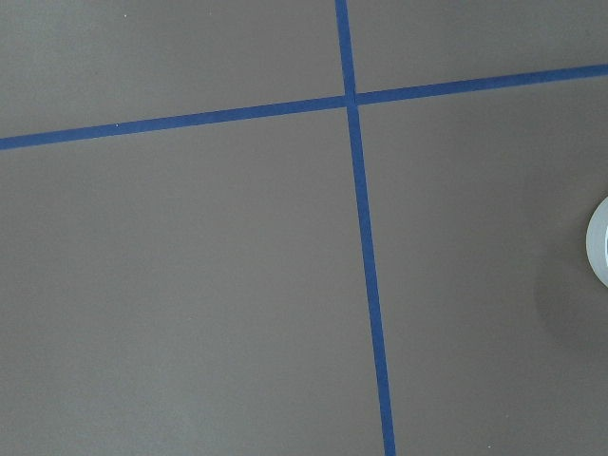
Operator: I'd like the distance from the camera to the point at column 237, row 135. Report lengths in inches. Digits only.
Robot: 15.3
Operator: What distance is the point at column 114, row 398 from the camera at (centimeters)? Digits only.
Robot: 40.4
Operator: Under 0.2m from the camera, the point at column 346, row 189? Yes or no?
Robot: No
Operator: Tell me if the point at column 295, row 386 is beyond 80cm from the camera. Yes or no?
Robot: No
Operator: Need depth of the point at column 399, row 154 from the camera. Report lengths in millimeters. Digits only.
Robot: 385
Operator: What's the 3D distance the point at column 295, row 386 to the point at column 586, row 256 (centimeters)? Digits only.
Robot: 28.1
